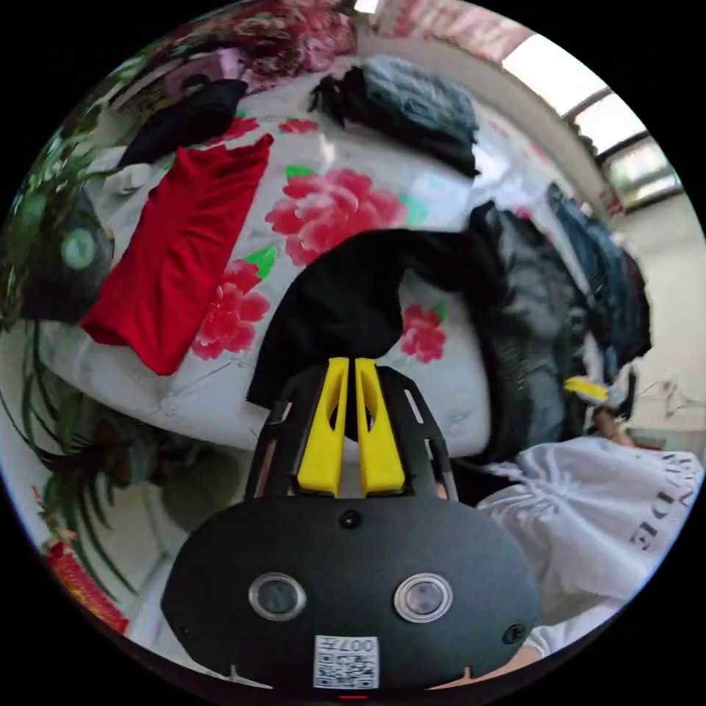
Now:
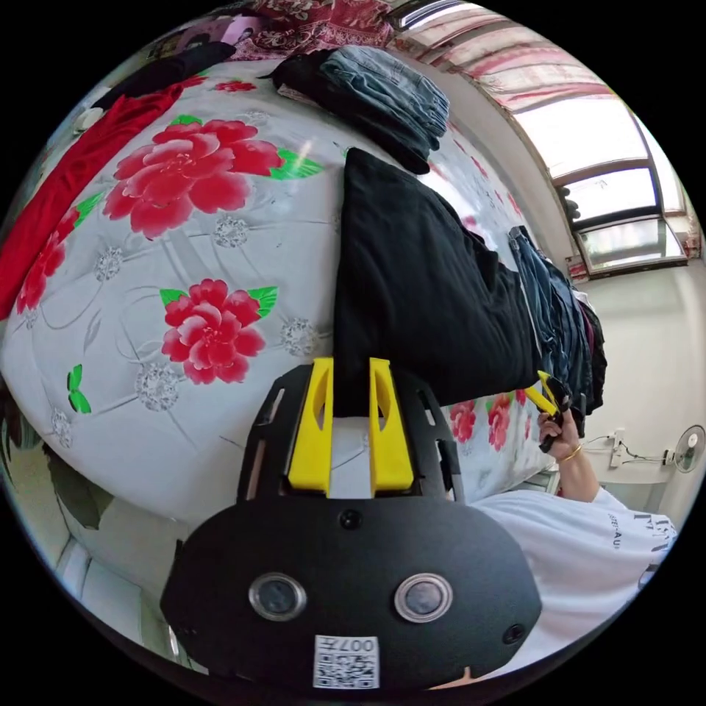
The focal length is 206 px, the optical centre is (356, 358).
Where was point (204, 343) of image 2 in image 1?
[423, 336]
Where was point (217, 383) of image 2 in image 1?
[434, 355]
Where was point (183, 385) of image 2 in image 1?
[419, 360]
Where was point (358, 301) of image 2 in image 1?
[484, 298]
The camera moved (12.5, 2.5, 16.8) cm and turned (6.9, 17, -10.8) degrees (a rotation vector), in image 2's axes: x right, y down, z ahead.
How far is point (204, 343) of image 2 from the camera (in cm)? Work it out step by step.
Match in image 1: (423, 336)
Lens distortion: too large to triangulate
Depth by eye: about 13.2 cm
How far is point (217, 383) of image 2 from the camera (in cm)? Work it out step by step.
Match in image 1: (434, 355)
Lens distortion: too large to triangulate
Depth by eye: about 13.4 cm
